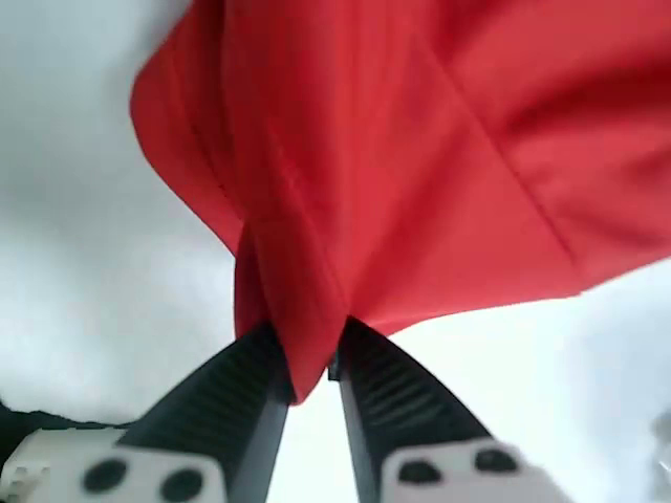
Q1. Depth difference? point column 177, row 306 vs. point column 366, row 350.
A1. 54 mm

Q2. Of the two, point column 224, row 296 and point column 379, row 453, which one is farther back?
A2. point column 224, row 296

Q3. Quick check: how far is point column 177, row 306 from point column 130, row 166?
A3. 51 mm

